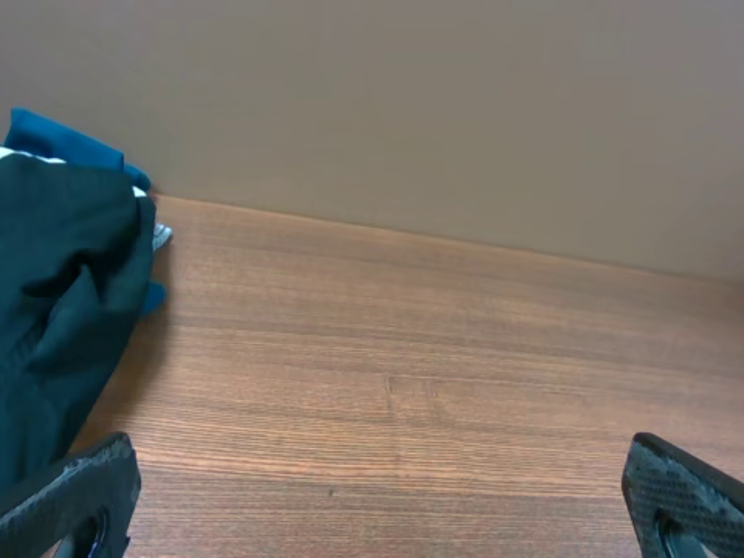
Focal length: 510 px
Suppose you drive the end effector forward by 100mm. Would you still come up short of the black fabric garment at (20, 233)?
yes
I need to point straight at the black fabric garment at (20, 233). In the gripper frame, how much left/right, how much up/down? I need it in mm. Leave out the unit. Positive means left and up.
+246, -47
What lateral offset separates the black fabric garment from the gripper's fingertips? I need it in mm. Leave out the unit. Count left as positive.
+246
